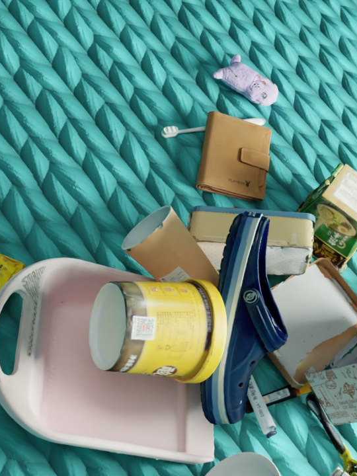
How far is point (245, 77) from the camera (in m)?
0.995
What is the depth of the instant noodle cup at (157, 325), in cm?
66.3
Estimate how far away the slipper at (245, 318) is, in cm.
72.4
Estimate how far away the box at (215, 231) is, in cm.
82.1
